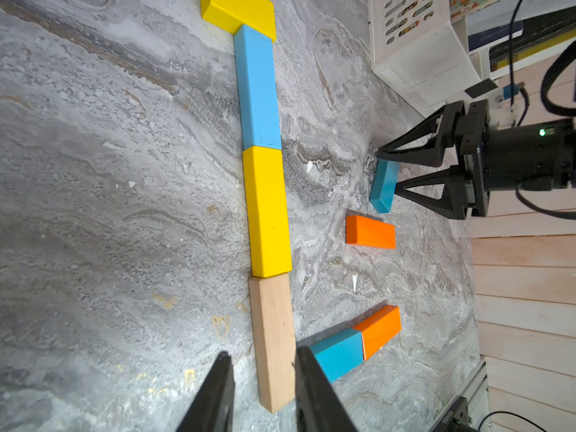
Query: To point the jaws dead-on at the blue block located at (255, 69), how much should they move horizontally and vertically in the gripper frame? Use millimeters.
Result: left 7; up 101
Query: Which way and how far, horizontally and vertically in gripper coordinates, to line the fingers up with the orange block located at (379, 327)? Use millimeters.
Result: right 127; down 131
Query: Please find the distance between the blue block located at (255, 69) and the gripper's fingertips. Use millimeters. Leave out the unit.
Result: 178
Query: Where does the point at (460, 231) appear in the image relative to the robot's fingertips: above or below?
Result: above
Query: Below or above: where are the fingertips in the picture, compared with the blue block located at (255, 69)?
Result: below
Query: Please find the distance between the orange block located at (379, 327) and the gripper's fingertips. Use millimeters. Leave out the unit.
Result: 222
